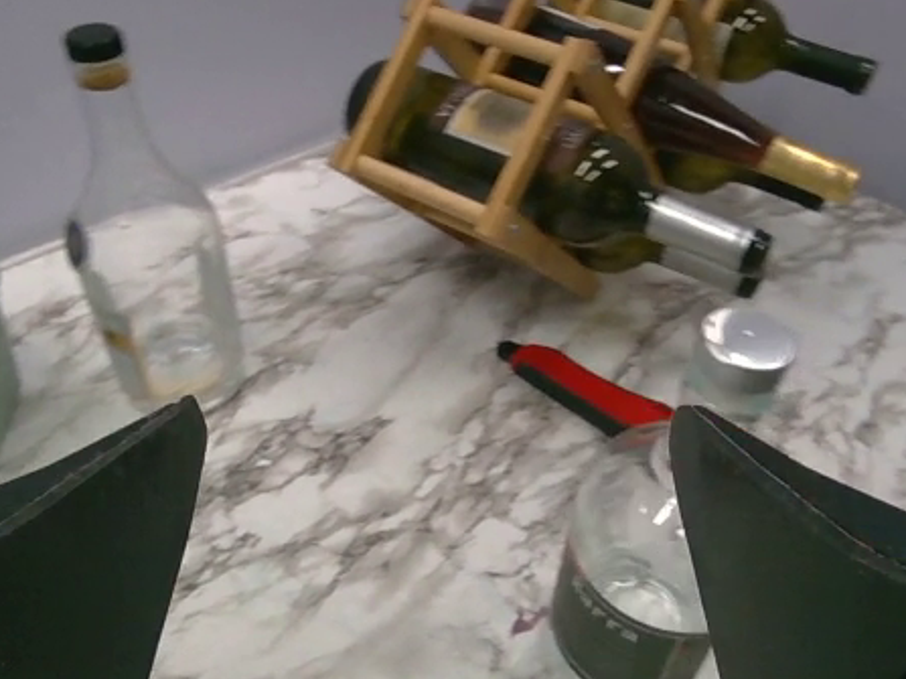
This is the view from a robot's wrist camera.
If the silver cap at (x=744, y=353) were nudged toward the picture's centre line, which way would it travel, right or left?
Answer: left
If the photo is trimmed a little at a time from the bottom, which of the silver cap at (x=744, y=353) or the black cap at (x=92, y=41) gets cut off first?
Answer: the silver cap
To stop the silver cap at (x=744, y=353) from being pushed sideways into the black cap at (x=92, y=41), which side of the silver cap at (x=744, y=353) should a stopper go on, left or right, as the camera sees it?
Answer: left
